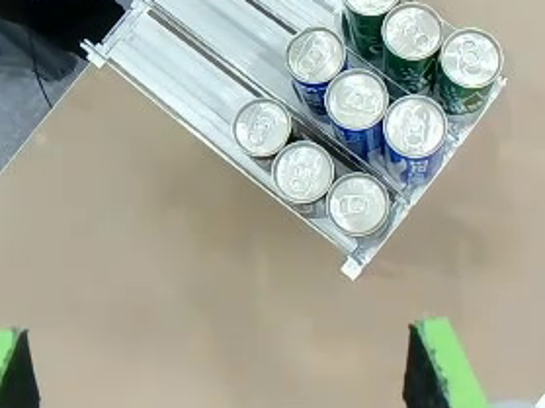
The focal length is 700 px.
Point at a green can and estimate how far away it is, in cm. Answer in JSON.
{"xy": [411, 30], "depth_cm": 56.6}
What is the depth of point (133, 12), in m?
0.783
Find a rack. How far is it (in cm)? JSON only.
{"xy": [200, 43], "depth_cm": 75.9}
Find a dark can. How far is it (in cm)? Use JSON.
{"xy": [317, 49], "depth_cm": 55.6}
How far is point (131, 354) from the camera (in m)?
0.692
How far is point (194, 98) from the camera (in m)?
0.743
